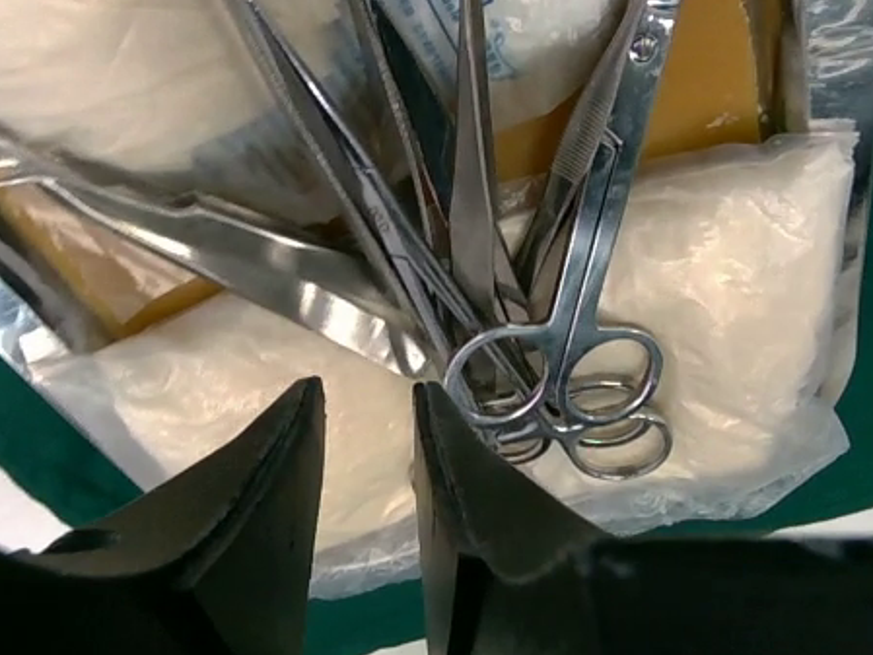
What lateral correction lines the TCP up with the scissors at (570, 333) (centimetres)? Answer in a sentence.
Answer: Lining my fingers up with the scissors at (570, 333) takes a sideways move of 4 centimetres to the right.
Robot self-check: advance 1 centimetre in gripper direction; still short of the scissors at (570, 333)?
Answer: Yes
